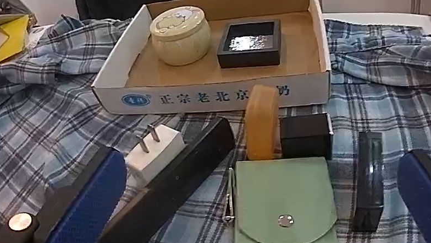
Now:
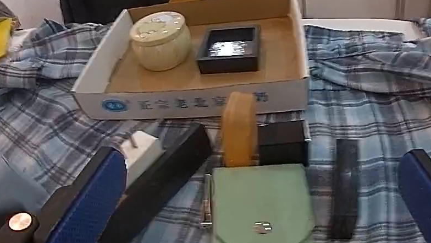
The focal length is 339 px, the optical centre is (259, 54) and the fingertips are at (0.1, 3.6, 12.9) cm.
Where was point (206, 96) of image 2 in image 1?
[228, 90]
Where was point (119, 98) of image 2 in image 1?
[139, 93]
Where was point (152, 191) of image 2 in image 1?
[174, 185]
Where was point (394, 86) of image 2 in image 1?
[415, 79]
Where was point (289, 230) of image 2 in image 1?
[312, 223]
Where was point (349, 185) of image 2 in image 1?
[372, 178]
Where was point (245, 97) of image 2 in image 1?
[268, 91]
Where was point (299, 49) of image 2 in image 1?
[320, 43]
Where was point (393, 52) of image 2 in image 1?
[413, 46]
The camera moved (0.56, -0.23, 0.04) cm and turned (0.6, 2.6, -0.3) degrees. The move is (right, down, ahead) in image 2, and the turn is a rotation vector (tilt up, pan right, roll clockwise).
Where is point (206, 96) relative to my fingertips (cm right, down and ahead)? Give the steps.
In image 1: (228, 90)
Lens distortion: small
Without the rotation = (228, 90) rotated by (-0.6, -2.6, 0.3) degrees = (212, 94)
Parallax in x = 212 - 206 = 6 px, too small to triangulate
Estimated depth ~ 30.5 cm
Right of the camera = (x - centre x) * depth / focal length = (206 - 259) * 30.5 / 339 = -4.8 cm
Down from the camera = (y - centre y) * depth / focal length = (96 - 54) * 30.5 / 339 = 3.8 cm
From the fingertips = (right, down, depth) - fingertips = (-4.8, 3.8, 30.5) - (0.1, 3.6, 12.9) = (-4.9, 0.2, 17.6) cm
Is that point where the fingertips would close? no
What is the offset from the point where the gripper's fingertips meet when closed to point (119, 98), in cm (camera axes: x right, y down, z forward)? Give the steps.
In image 1: (139, 93)
Lens distortion: too large to triangulate
Estimated depth ~ 31.1 cm
Right of the camera ~ -13.8 cm
Down from the camera ~ 4.4 cm
From the fingertips = (right, down, depth) - fingertips = (-13.8, 4.4, 31.1) - (0.1, 3.6, 12.9) = (-13.9, 0.8, 18.2) cm
Is that point where the fingertips would close? no
